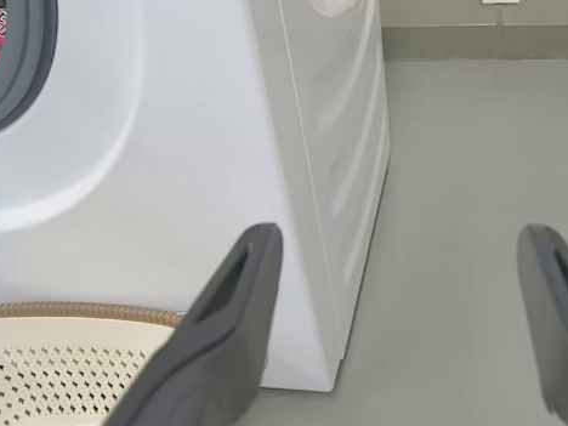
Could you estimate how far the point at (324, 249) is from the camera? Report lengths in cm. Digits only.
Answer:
53.3
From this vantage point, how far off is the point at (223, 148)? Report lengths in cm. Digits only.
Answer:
41.8
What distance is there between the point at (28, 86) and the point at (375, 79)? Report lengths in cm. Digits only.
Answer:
40.9
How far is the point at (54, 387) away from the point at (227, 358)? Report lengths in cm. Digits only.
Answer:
61.2
